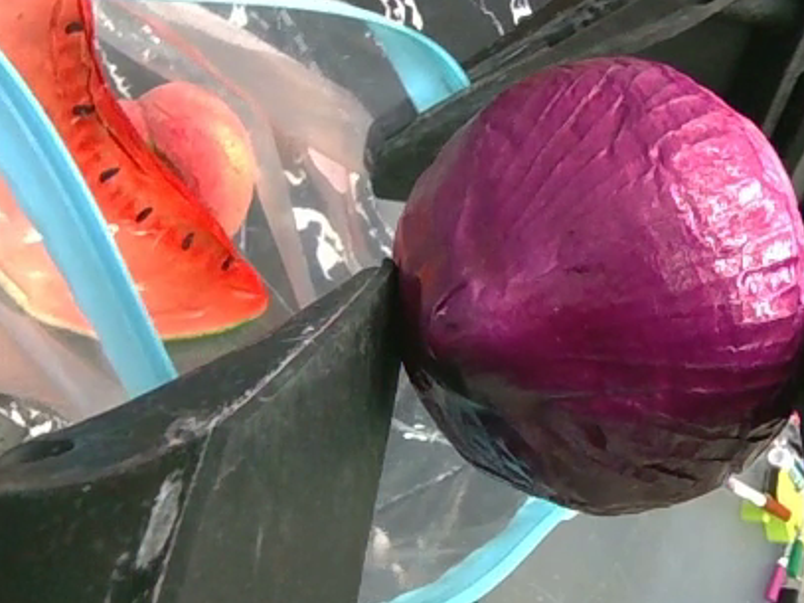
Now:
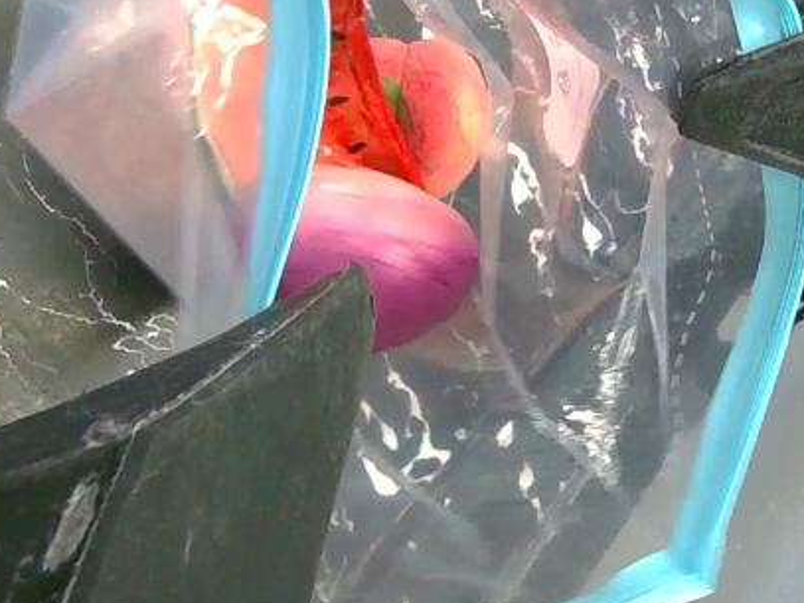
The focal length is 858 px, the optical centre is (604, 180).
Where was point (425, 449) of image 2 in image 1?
hidden
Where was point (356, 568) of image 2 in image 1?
out of view
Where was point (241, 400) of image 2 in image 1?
on the gripper
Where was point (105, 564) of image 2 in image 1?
on the gripper
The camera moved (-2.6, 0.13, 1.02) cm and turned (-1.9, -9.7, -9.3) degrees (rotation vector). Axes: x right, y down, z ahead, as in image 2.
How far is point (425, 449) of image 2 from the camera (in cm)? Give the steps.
Match in image 1: hidden, so can't triangulate
Depth ≈ 40.8 cm
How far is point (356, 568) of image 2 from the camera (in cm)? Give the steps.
Match in image 1: out of view, so can't triangulate
Depth ≈ 37.9 cm
